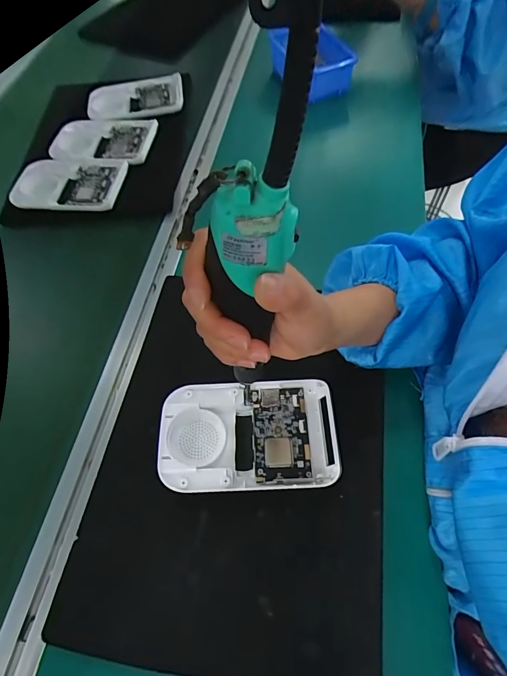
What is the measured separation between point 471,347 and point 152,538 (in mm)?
284

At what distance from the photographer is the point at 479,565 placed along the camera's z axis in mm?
198

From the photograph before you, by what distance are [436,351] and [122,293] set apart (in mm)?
472

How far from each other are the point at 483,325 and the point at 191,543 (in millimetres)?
275

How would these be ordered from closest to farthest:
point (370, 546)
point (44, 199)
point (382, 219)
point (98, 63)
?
point (370, 546), point (44, 199), point (98, 63), point (382, 219)

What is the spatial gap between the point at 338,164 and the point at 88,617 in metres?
0.752

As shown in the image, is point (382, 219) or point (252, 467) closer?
point (252, 467)

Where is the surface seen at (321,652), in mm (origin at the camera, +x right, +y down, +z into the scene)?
(49, 226, 274)

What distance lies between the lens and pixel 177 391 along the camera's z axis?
0.361m

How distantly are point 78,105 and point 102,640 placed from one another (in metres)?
0.680

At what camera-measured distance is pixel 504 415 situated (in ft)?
0.701

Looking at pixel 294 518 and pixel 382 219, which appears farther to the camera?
pixel 382 219

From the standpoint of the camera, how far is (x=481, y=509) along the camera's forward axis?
0.670 ft

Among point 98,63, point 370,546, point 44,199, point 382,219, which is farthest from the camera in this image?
point 382,219

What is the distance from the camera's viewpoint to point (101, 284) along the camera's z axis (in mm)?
597

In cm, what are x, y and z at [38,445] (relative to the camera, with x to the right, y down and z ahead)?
(-44.8, 22.5, 79.5)

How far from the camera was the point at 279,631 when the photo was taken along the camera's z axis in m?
0.282

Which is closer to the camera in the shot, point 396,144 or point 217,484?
point 217,484

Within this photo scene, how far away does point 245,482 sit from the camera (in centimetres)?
32.6

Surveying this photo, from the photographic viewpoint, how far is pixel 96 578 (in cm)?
30.2

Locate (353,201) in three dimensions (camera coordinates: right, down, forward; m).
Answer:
(0.218, -0.299, 0.835)

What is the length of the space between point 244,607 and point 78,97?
2.360 feet

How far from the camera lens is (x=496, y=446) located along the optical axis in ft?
0.598
